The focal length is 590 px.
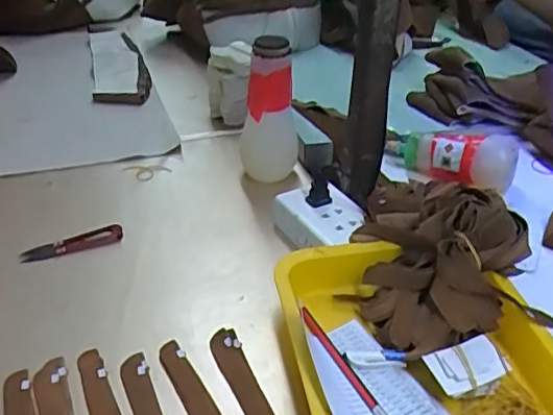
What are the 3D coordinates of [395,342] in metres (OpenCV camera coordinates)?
(0.097, 0.110, 0.481)

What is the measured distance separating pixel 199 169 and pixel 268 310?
0.273m

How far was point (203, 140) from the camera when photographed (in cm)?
81.5

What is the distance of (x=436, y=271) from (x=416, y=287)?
0.023 metres

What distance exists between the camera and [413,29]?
41.31 inches

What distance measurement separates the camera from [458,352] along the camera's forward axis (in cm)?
45.5

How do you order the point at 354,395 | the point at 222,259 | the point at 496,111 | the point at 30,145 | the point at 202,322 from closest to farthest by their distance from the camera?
the point at 354,395, the point at 202,322, the point at 222,259, the point at 496,111, the point at 30,145

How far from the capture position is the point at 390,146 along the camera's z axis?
754 mm

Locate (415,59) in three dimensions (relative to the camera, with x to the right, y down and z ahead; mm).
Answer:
(248, -263, 1052)

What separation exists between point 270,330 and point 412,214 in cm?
18.1

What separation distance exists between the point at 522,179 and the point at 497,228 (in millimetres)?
247

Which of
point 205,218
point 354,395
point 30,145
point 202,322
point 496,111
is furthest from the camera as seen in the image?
point 30,145

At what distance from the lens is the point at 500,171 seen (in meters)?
0.693

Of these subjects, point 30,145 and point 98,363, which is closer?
point 98,363

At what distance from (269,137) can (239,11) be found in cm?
36.2

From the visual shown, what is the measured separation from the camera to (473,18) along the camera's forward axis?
1162mm

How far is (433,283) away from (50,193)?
1.494 feet

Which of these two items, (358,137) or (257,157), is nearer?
(358,137)

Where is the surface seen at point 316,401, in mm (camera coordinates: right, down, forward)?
(28, 134, 407)

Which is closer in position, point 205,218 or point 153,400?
point 153,400

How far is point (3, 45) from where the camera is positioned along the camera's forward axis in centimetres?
103.0

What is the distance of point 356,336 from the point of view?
505mm

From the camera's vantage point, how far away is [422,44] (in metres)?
1.059
